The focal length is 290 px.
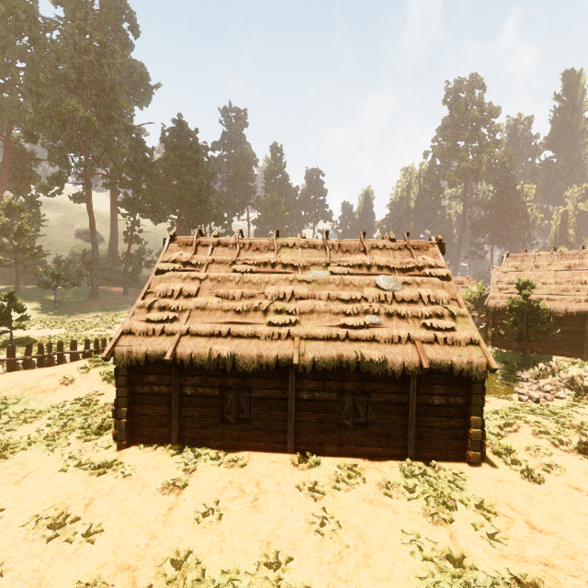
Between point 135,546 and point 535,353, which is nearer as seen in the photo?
point 135,546

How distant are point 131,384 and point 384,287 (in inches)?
383

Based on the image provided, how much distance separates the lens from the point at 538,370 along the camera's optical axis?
790 inches

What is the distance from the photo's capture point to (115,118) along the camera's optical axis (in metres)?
41.4

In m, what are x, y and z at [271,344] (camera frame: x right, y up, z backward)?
(-0.75, -1.70, -9.80)

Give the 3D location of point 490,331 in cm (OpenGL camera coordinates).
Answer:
(1628, -309, -2441)

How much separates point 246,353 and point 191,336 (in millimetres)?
2101

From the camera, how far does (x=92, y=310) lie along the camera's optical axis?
3616cm

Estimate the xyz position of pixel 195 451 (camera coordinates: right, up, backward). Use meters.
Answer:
(-3.28, -5.23, -9.75)

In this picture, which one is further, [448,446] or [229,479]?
[448,446]

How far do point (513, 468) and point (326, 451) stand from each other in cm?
589

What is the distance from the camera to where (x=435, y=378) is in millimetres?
9711

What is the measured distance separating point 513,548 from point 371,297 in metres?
7.37

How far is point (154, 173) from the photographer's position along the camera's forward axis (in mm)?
44875

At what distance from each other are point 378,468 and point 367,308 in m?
5.14

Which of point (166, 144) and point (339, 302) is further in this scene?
point (166, 144)

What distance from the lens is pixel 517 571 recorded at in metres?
5.82

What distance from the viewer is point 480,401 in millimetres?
9406

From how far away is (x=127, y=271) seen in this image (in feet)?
152

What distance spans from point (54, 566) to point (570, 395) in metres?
22.5

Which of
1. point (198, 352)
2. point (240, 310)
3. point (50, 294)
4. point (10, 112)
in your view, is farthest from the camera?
point (10, 112)

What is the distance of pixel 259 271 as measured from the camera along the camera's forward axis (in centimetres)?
1223

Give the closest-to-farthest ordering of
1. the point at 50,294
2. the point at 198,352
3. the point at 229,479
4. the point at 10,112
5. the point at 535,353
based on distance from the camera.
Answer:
the point at 229,479 → the point at 198,352 → the point at 535,353 → the point at 50,294 → the point at 10,112
